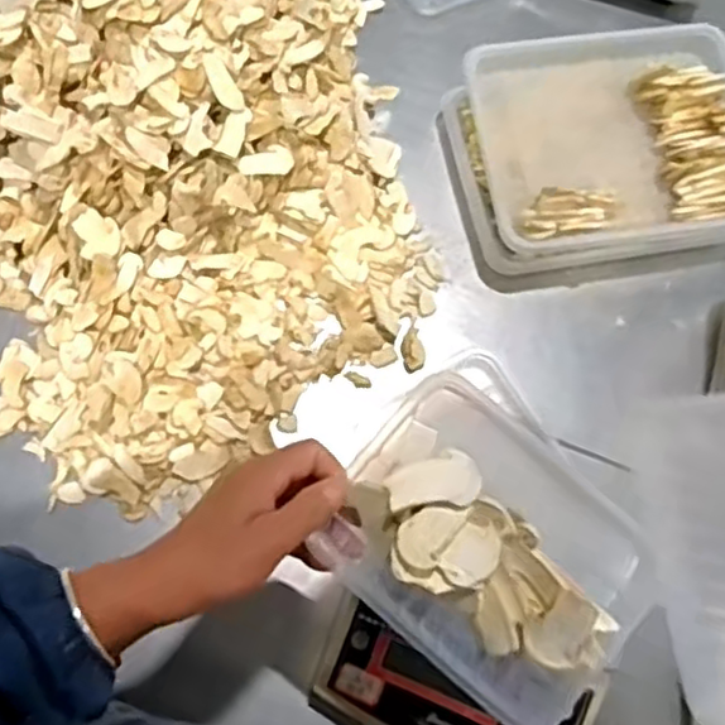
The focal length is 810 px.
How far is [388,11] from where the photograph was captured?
864 millimetres

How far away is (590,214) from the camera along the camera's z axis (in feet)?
2.433

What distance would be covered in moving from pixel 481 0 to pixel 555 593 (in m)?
0.650

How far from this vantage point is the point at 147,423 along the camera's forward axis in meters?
0.683

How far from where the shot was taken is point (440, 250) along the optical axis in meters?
0.771

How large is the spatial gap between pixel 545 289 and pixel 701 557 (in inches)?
13.81

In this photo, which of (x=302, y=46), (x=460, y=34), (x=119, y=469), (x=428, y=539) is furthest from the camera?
(x=460, y=34)

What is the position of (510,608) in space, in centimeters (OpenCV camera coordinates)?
(8.2, 13.7, 48.8)

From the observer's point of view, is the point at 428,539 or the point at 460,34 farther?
the point at 460,34

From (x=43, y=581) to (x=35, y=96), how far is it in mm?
424

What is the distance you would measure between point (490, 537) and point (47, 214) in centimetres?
48.5

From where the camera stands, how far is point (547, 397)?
2.430ft

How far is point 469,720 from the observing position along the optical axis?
61.3 cm

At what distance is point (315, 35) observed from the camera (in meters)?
0.760

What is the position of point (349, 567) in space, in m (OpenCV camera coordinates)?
(-0.010, 0.120, 0.498)

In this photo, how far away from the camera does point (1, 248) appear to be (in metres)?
0.709

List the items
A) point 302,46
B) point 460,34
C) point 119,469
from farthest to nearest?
point 460,34
point 302,46
point 119,469

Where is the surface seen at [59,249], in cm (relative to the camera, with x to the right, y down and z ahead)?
(-27.4, -10.3, 70.7)

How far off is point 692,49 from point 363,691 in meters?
0.644

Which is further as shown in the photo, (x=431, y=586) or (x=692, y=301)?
(x=692, y=301)

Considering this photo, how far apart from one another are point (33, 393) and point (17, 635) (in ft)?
1.088

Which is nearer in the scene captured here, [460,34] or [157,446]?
[157,446]

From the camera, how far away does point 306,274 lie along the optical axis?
0.742 m
